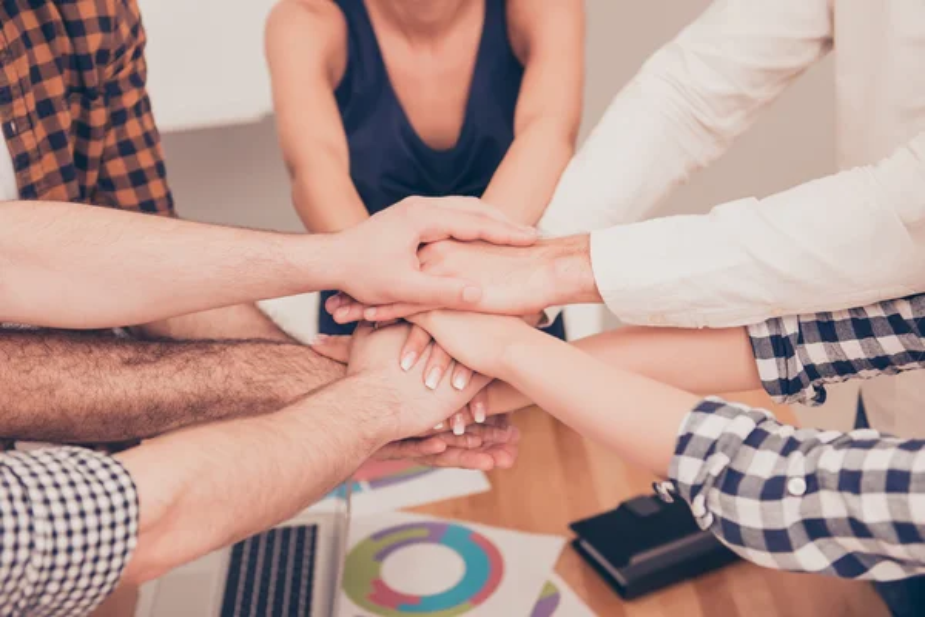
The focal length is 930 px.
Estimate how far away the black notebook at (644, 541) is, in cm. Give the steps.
Endpoints: (569, 526), (739, 557)
Actual span: about 21.4 cm
Apparent span = sqrt((739 - 569)^2 + (557 - 526)^2) = 173 px
Distance from the camera = focal length * actual span / apparent span = 930 * 21.4 / 173 = 115.0 cm
